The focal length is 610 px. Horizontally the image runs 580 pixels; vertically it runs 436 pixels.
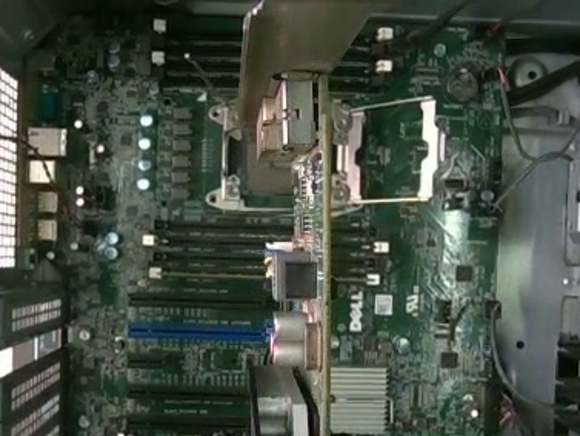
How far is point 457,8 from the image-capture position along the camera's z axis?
0.38m

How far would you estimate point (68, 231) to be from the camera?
39.3cm

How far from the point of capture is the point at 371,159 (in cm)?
41.1

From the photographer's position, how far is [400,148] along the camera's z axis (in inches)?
16.31

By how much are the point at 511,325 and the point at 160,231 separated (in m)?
0.25

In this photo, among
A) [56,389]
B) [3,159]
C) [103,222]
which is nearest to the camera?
[3,159]

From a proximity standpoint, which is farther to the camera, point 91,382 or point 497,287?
point 497,287

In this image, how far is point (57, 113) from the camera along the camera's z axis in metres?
0.40

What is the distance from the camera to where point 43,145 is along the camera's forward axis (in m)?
0.37

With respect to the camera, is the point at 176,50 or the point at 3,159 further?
the point at 176,50

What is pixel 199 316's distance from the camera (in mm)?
396

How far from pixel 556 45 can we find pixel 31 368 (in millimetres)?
402

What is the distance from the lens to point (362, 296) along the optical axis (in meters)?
0.41

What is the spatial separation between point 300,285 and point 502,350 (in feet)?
1.07

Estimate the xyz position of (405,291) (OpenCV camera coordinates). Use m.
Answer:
(0.077, 0.050, 0.408)

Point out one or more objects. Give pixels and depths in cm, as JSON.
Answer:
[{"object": "gpu", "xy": [316, 361], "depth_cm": 13.4}]

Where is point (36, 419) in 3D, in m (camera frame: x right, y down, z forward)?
(-0.148, 0.117, 0.333)

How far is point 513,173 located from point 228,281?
0.670 feet
